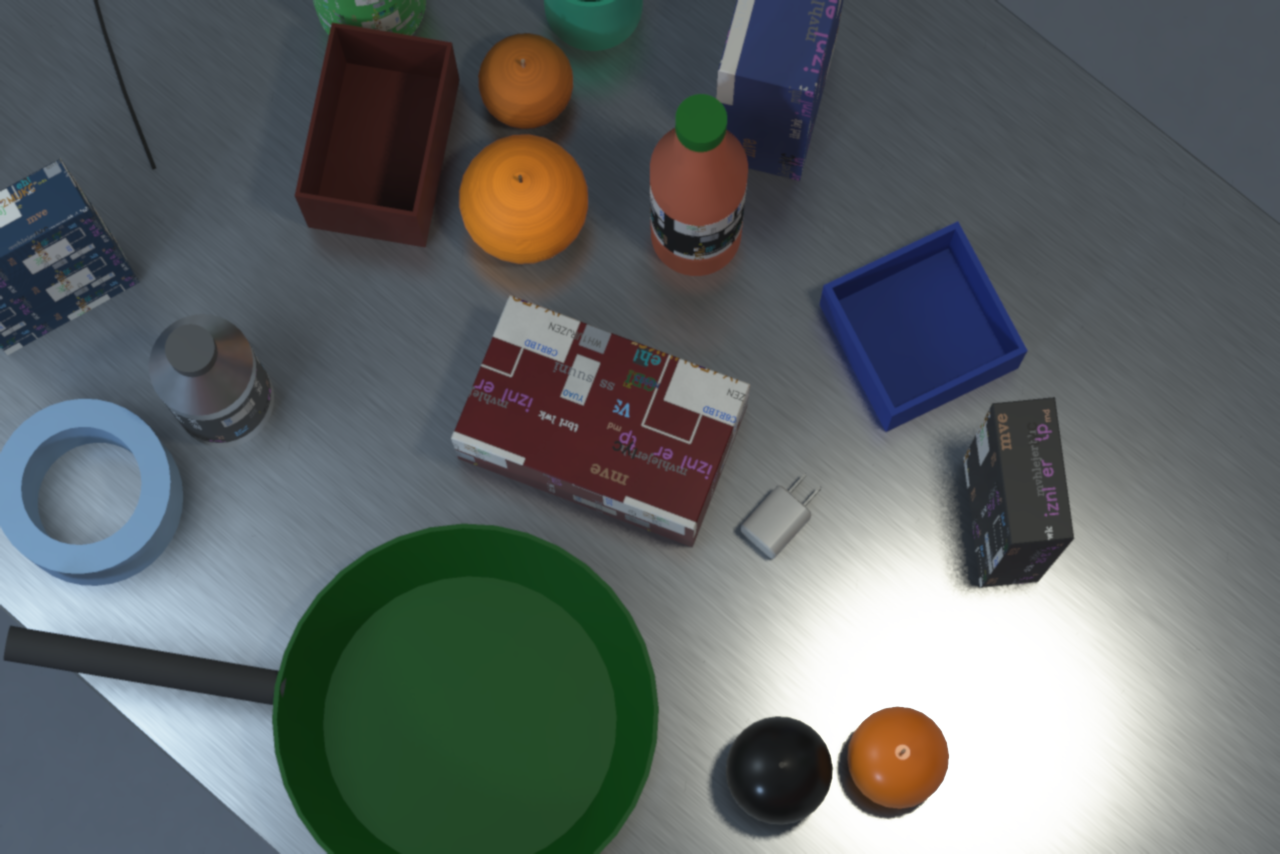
1. Depth estimate for the bottle at [698, 190], please.
(A) 1.7 m
(B) 3.6 m
A
2. How distant is the bottle at [698, 190] from the surface at [582, 497]?
(A) 0.4 m
(B) 0.1 m
(C) 0.2 m
C
3. Say the depth of the plug at [777, 520].
(A) 3.6 m
(B) 1.8 m
(C) 7.5 m
(D) 15.4 m
B
4. What's the distance to the bin at [378, 134] from the camera position?
(A) 1.8 m
(B) 4.4 m
(C) 2.8 m
A
5. what is distance of the ball at [779, 770] to the camera
(A) 1.7 m
(B) 1.2 m
(C) 0.8 m
A
6. Any idea how far the ball at [779, 770] is from the bin at [378, 134]?
(A) 0.5 m
(B) 1.7 m
(C) 3.1 m
(D) 0.9 m
A
7. Estimate depth: the surface at [257, 844].
(A) 2.7 m
(B) 0.9 m
(C) 1.2 m
(D) 1.8 m
A
8. What's the depth of the surface at [824, 82] in this frame?
(A) 3.8 m
(B) 1.8 m
B
